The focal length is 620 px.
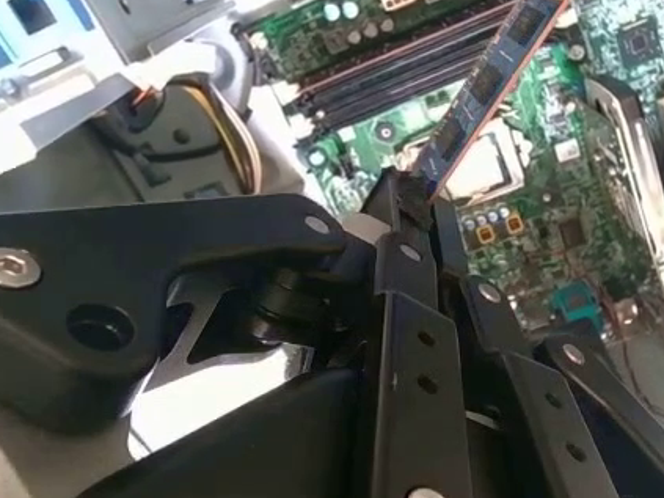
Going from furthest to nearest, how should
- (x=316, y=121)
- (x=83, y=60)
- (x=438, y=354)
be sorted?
(x=316, y=121)
(x=83, y=60)
(x=438, y=354)

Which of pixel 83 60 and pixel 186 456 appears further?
pixel 83 60

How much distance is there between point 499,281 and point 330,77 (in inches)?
6.68

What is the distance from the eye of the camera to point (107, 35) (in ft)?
0.66

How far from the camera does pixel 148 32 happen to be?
0.752 feet

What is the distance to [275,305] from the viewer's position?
10.7cm

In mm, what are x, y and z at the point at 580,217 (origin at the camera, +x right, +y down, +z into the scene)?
(154, -19, 372)

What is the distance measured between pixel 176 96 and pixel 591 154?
0.24 m

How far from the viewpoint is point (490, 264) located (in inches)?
15.45

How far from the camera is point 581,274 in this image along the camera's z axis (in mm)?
391

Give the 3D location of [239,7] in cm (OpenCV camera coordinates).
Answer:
(-4.9, -12.9, 33.5)

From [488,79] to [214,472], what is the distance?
123mm

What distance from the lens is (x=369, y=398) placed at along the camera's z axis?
0.08 m

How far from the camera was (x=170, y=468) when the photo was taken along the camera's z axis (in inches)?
2.52

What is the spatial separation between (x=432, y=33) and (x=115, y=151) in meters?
0.20

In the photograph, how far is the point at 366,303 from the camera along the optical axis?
0.348 feet

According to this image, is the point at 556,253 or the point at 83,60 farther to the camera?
the point at 556,253

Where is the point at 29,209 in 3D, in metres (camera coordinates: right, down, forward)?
(-0.132, -0.017, 0.284)

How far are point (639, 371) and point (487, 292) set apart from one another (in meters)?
0.26

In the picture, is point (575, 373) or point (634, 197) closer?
point (575, 373)

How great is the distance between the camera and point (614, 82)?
0.29m

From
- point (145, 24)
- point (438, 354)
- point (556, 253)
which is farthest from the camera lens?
point (556, 253)

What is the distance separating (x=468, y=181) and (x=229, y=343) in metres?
0.28
